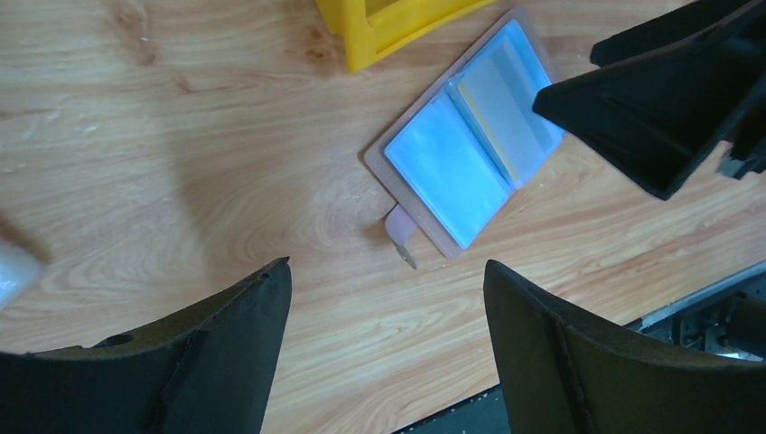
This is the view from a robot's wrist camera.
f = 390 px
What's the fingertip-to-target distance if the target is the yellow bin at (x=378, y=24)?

12.5 cm

